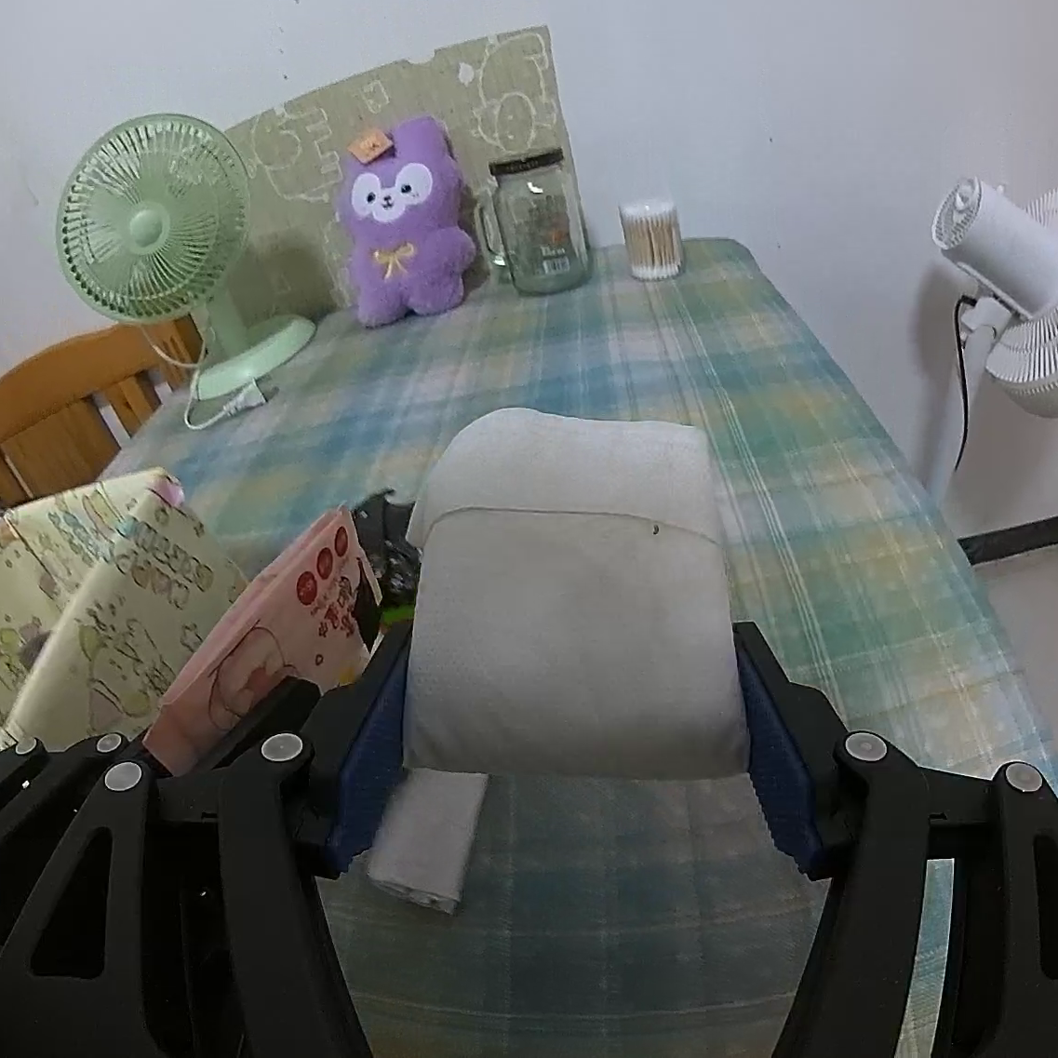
Compared with the small folded grey cloth at (430, 836), is the white floor fan at (1044, 296) on the right or the left in the picture?
right
In the picture, would the white floor fan at (1044, 296) be moved right or left to get to the thick folded white towel at (569, 575)?
left
Is the thick folded white towel at (569, 575) thinner than 1.1 inches in width? Return a boolean.
false
